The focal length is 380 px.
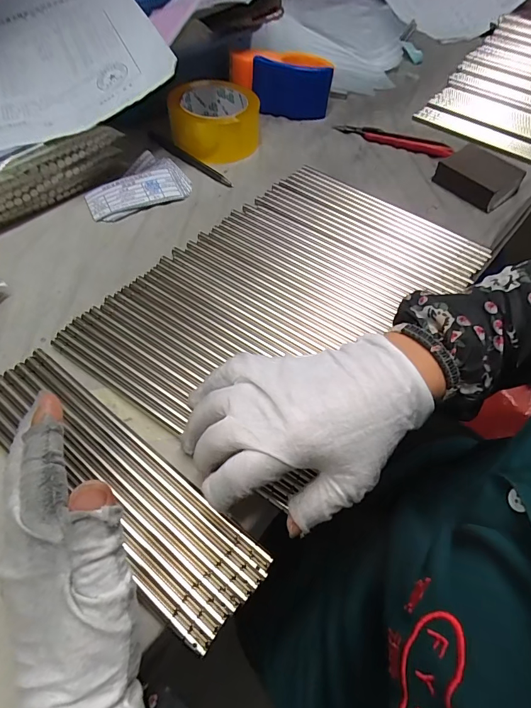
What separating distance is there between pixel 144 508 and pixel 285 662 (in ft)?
0.74

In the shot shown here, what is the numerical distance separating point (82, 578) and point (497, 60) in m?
0.84

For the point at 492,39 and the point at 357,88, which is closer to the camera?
the point at 357,88

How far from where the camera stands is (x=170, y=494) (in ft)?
0.80

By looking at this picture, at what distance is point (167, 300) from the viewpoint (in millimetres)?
330

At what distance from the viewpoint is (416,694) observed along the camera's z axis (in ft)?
0.47

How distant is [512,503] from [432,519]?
3.29 inches

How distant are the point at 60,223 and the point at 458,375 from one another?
379mm

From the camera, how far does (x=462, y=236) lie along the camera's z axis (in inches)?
15.55

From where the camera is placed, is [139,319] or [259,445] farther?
[139,319]

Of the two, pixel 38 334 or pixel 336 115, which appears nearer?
pixel 38 334

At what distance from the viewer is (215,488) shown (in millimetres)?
211

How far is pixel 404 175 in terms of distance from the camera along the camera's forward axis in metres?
0.45

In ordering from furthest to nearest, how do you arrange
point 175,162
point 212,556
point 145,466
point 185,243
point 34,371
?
point 175,162
point 185,243
point 34,371
point 145,466
point 212,556

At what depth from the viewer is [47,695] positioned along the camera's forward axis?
15.1 centimetres

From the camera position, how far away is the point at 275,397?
8.51 inches

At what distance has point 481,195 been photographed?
426 mm

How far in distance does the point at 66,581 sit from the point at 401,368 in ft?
0.63

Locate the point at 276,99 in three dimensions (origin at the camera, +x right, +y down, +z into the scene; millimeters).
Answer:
(15, -341, 511)

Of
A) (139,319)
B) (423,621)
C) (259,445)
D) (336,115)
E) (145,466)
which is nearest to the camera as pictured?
(423,621)

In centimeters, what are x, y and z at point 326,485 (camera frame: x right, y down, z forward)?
(3.5, 7.5, 21.6)

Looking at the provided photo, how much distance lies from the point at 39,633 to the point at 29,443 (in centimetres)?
8.1

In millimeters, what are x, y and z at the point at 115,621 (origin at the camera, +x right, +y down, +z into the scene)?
(-62, 110, 156)
